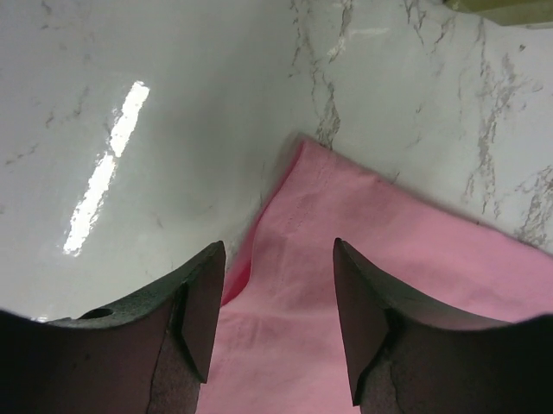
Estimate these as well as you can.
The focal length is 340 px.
The lateral correction needed for the cloth seen at column 302, row 250 is to the right.
